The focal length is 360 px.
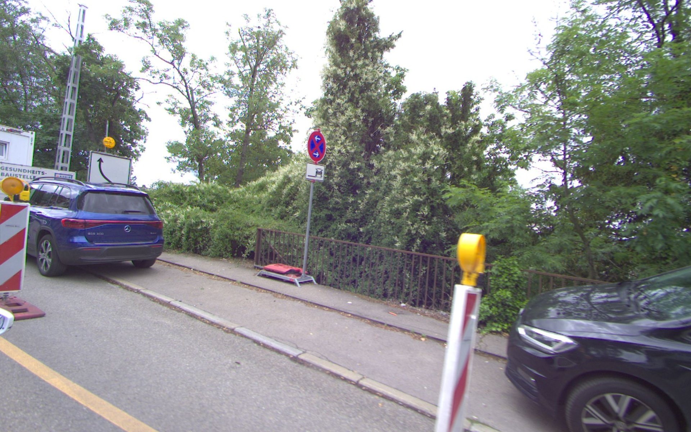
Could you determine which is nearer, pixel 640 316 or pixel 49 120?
pixel 640 316

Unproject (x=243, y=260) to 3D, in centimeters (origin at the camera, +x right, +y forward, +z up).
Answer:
(-284, 978, -92)

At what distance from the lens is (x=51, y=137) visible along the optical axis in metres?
16.4

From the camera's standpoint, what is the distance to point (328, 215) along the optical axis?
32.4ft

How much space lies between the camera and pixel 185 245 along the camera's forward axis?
9388 mm

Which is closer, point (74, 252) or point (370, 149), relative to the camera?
point (74, 252)

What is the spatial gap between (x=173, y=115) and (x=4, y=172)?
757cm

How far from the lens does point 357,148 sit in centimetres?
996

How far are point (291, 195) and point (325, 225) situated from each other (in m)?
2.48

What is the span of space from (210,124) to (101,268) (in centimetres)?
1302

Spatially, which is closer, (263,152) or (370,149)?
(370,149)

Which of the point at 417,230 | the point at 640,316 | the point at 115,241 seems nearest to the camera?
the point at 640,316

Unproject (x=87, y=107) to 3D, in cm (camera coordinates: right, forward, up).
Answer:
(-1235, 1690, 543)

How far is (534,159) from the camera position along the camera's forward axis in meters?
5.68

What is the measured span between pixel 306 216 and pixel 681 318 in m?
8.46

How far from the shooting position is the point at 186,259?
875cm

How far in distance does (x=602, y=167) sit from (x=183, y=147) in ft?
49.9

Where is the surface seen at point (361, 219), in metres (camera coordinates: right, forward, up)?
(0.38, 9.65, 0.15)

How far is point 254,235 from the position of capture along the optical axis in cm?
971

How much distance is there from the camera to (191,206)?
36.9 feet

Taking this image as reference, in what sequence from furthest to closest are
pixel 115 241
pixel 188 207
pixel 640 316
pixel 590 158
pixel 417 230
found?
1. pixel 188 207
2. pixel 417 230
3. pixel 115 241
4. pixel 590 158
5. pixel 640 316

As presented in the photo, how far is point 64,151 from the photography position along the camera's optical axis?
1525cm

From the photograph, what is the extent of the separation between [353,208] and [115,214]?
18.3 ft
